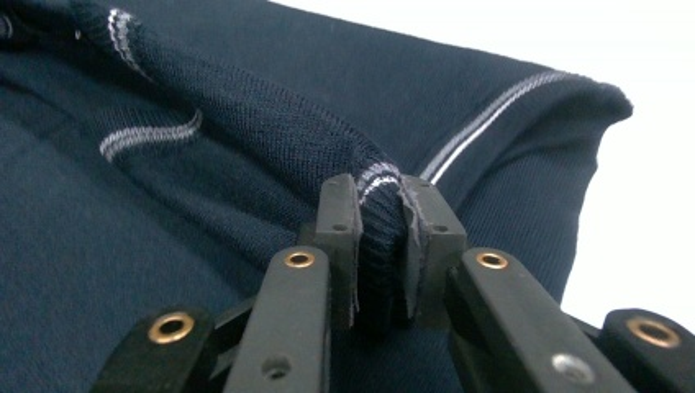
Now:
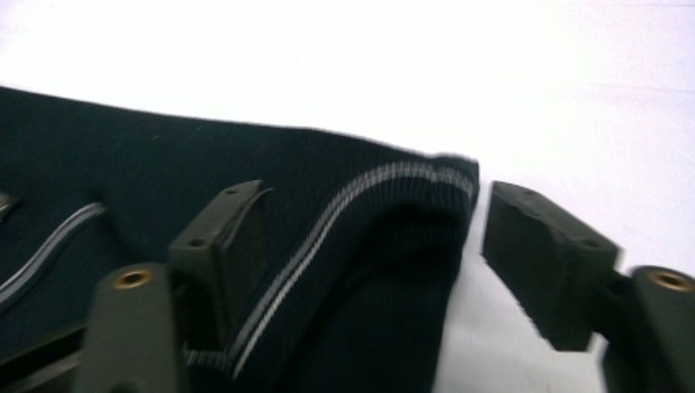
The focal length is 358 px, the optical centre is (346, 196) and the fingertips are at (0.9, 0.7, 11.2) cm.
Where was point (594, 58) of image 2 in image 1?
out of view
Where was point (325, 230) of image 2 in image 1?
[499, 110]
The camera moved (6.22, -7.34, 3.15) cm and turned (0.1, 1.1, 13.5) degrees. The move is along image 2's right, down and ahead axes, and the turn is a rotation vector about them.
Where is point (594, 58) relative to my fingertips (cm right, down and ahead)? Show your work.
In image 1: out of view, so can't triangulate
Estimated depth: about 21.6 cm
Right of the camera: about 15.1 cm
Down from the camera: about -8.4 cm
From the fingertips = (right, down, depth) - fingertips = (15.1, -8.4, 21.6) - (0.9, 0.7, 11.2) = (14.2, -9.1, 10.4) cm
Would the fingertips close on that exact spot? no
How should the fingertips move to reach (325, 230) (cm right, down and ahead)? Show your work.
In image 1: (499, 110)
Lens distortion: small
Corrected for the turn = (499, 110) rotated by (-0.1, -1.1, -13.5) degrees = (467, 79)
Shift in y = 79 - 230 = -151 px
Pixels from centre = 79 - 196 = -117 px
Depth = (focal length * move down - pixels from centre * move ahead) / shift = (358 * (-7.34) - (-117) * 3.15) / (-151) = (-2627.72 - (-368.55)) / (-151) = -2259.17 / (-151) = 15.0 cm
Right of the camera = (x - centre x) * depth / focal length = (325 - 346) * 15.0 / 358 = -0.9 cm
Down from the camera = (y - centre y) * depth / focal length = (230 - 196) * 15.0 / 358 = 1.4 cm
From the fingertips = (right, down, depth) - fingertips = (-0.9, 1.4, 15.0) - (0.9, 0.7, 11.2) = (-1.8, 0.7, 3.8) cm
Would the fingertips close on that exact spot? no
